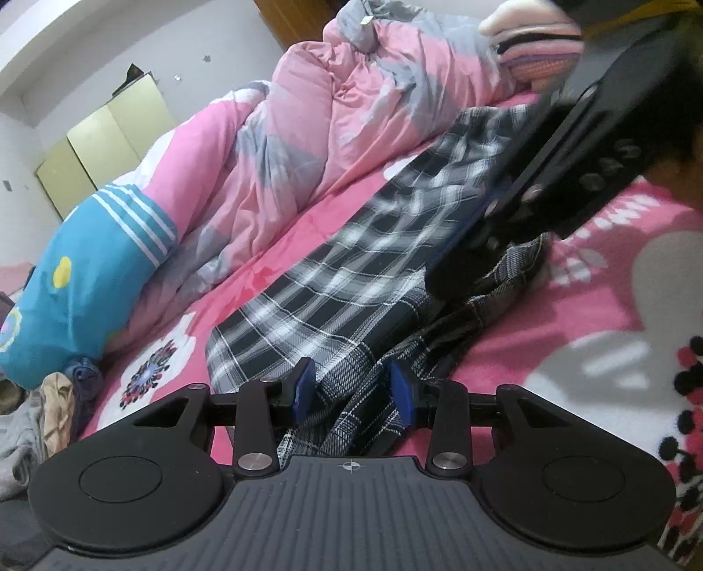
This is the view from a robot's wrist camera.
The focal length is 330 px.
Find the distance between the point at (x=552, y=221) and the camera.
[A] 3.5 in
[B] 1.7 in
[C] 7.4 in
[D] 0.8 in

[A] 3.5 in

So how far is the yellow cabinet @ (x=110, y=145) from the point at (x=552, y=221)?
[A] 91.4 in
[B] 60.5 in

[A] 91.4 in

Which object lies further away from the lens, the black-and-white plaid shirt @ (x=352, y=281) or the pink bed sheet @ (x=571, y=316)?
[A] the pink bed sheet
[B] the black-and-white plaid shirt

[B] the black-and-white plaid shirt

What's the depth of the blue striped pillow @ (x=79, y=286) in this frame?
[A] 16.3 in
[B] 10.6 in

[A] 16.3 in

What distance is there between the pink bed sheet @ (x=571, y=316) and the black-and-white plaid shirt @ (x=352, y=281)?
[A] 7.2 in
[B] 10.9 in
[C] 16.6 in

[A] 7.2 in

Determine the distance from the blue striped pillow @ (x=79, y=286) to the point at (x=571, y=247).
[A] 10.1 in
[B] 16.0 in
[C] 25.4 in

[C] 25.4 in

Find out if the point at (x=170, y=194) is farther than 30 in from the camera
[A] No
[B] Yes

[A] No

What's the depth of the yellow cabinet @ (x=110, y=145) in this frame?
[A] 34.1 in
[B] 60.0 in

[B] 60.0 in

